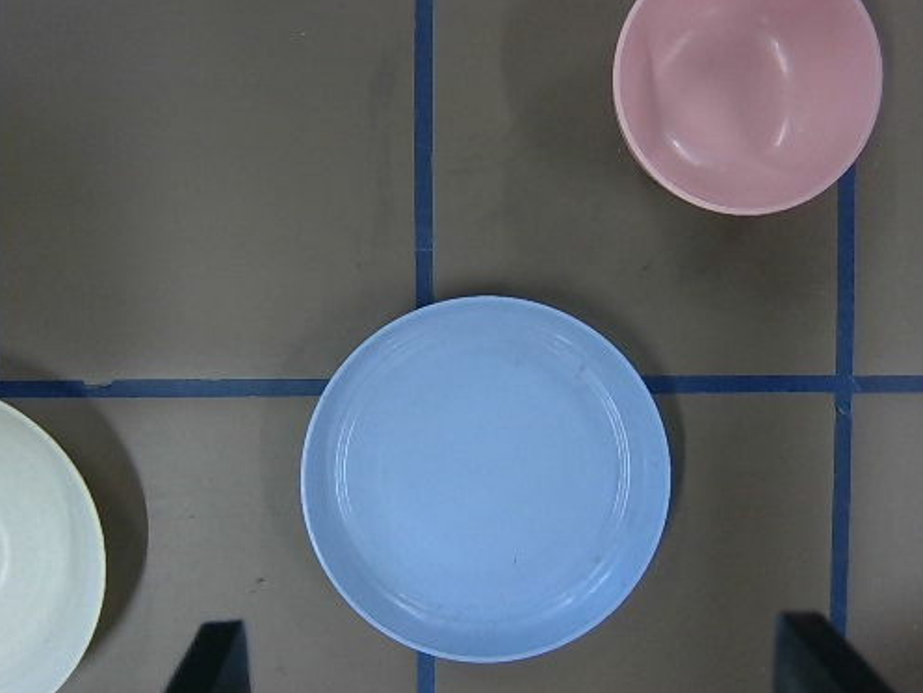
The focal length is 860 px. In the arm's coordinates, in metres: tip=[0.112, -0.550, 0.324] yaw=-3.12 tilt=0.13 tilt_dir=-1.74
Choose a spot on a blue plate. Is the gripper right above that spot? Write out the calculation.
Blue plate: at (485, 456)
Where the gripper would land: (452, 438)
Offset right in the picture ≈ 0.019 m
Offset up in the picture ≈ -0.010 m
Picture right, in the arm's axes = (cos(yaw), sin(yaw)) = (cos(-3.12), sin(-3.12)) = (-1.000, -0.022)
Picture up, in the arm's axes = (-sin(yaw), cos(yaw)) = (0.022, -1.000)
Move = offset right × picture right + offset up × picture up = 0.019 × (-1.000, -0.022) + (-0.010) × (0.022, -1.000) = (-0.019, 0.010) m
Target = tip + move = (0.112, -0.550) + (-0.019, 0.010) = (0.093, -0.540) m
Distance to move = √((-0.019)² + 0.010²) = 0.021 m
Lined up (within 0.02 m)? 0.021 ≥ 0.02, so no
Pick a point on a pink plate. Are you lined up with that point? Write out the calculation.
Pink plate: at (749, 73)
Where the gripper would land: (452, 438)
Offset right in the picture ≈ 0.169 m
Offset up in the picture ≈ 0.199 m
Picture right, in the arm's axes = (cos(yaw), sin(yaw)) = (cos(-3.12), sin(-3.12)) = (-1.000, -0.022)
Picture up, in the arm's axes = (-sin(yaw), cos(yaw)) = (0.022, -1.000)
Move = offset right × picture right + offset up × picture up = 0.169 × (-1.000, -0.022) + 0.199 × (0.022, -1.000) = (-0.165, -0.203) m
Target = tip + move = (0.112, -0.550) + (-0.165, -0.203) = (-0.053, -0.753) m
Distance to move = √((-0.165)² + (-0.203)²) = 0.262 m
Lined up (within 0.02 m)? 0.262 ≥ 0.02, so no
